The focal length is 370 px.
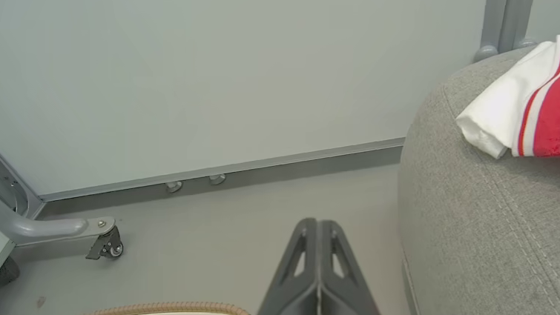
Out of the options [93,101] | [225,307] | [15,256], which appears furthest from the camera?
[15,256]

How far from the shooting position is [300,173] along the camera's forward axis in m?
0.809

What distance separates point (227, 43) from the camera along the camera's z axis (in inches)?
24.37

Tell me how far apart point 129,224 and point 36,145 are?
0.236m

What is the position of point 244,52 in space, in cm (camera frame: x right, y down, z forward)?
(-5.7, -17.2, 62.7)

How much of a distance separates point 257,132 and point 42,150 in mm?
436

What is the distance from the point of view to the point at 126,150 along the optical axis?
0.751 metres

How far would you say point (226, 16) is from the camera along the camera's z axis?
596 mm

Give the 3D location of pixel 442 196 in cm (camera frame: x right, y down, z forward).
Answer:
(13.4, 3.2, 28.9)

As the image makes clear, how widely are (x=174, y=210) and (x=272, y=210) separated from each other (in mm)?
230

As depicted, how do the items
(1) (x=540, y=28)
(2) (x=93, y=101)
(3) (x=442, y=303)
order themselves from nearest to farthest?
(3) (x=442, y=303), (1) (x=540, y=28), (2) (x=93, y=101)

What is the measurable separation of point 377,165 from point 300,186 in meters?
0.171

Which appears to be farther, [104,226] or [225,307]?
[104,226]

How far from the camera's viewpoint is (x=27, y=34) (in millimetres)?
621

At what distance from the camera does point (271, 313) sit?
2.79 inches

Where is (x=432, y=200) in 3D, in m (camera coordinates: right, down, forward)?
(0.131, 0.037, 0.302)

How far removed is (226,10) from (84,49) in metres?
0.248

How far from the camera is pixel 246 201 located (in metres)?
0.781

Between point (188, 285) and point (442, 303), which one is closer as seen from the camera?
point (442, 303)

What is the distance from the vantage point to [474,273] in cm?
22.7

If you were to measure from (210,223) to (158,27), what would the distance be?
1.219 feet

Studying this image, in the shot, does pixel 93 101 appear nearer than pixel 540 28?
No

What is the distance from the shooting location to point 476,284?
22.1 centimetres
